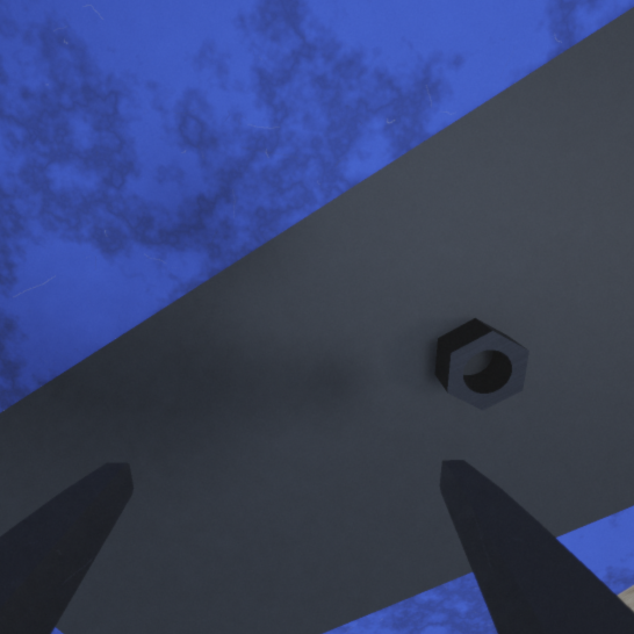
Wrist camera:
the nut at (491, 377) camera distance = 19.2 cm
estimated depth of the surface at (431, 305) = 18.9 cm
sensor-to-surface at (107, 125) distance = 16.3 cm
more remote of the surface at (402, 395) and the surface at (518, 222) = the surface at (402, 395)
depth of the surface at (614, 422) = 21.2 cm
